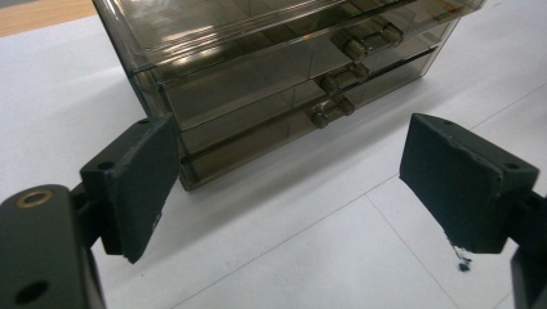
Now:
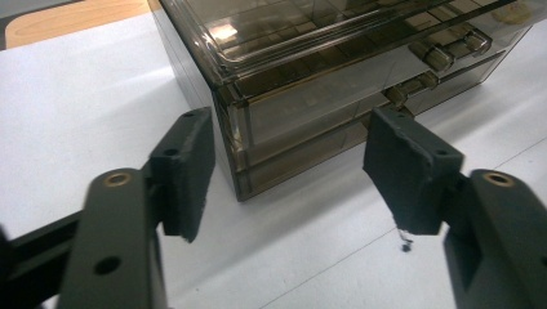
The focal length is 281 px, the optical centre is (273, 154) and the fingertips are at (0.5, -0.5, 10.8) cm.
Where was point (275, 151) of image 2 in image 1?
[213, 140]
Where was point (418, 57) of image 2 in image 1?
[338, 48]
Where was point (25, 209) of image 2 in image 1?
out of view
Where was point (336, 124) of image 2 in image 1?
[274, 113]
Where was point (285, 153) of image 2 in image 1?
[226, 143]
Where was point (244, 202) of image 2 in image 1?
[192, 192]
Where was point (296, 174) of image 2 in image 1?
[243, 164]
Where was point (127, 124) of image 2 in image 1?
[80, 120]
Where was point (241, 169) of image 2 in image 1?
[181, 158]
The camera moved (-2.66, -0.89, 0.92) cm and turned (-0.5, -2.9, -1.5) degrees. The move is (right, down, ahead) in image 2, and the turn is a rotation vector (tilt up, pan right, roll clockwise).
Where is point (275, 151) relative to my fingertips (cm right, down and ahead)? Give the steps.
In image 1: (213, 140)
Lens distortion: small
With the camera's turn undone = (213, 140) rotated by (0.5, 2.9, 1.5) degrees = (228, 136)
Disparity in x = 228 - 275 = -47 px
Pixels from centre = 228 - 273 = -45 px
Depth = (focal length * move right - pixels from centre * move ahead) / disparity = (281 * (-2.66) - (-45) * 0.92) / (-47) = (-747.46 - (-41.4)) / (-47) = -706.06 / (-47) = 15.0 cm
Right of the camera = (x - centre x) * depth / focal length = (275 - 273) * 15.0 / 281 = 0.1 cm
Down from the camera = (y - centre y) * depth / focal length = (151 - 154) * 15.0 / 281 = -0.2 cm
Offset = (right, down, depth) - fingertips = (0.1, -0.2, 15.0) - (0.5, -0.5, 10.8) = (-0.4, 0.3, 4.2) cm
Between the fingers? no
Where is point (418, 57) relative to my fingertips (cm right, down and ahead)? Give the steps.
In image 1: (338, 48)
Lens distortion: small
With the camera's turn undone = (338, 48) rotated by (0.5, 2.9, 1.5) degrees = (356, 46)
Disparity in x = 356 - 418 = -62 px
Pixels from centre = 356 - 273 = 83 px
Depth = (focal length * move right - pixels from centre * move ahead) / disparity = (281 * (-2.66) - 83 * 0.92) / (-62) = (-747.46 - 76.36) / (-62) = -823.82 / (-62) = 13.3 cm
Right of the camera = (x - centre x) * depth / focal length = (418 - 273) * 13.3 / 281 = 6.9 cm
Down from the camera = (y - centre y) * depth / focal length = (57 - 154) * 13.3 / 281 = -4.6 cm
Offset = (right, down, depth) - fingertips = (6.9, -4.6, 13.3) - (0.5, -0.5, 10.8) = (6.4, -4.1, 2.5) cm
Between the fingers? no
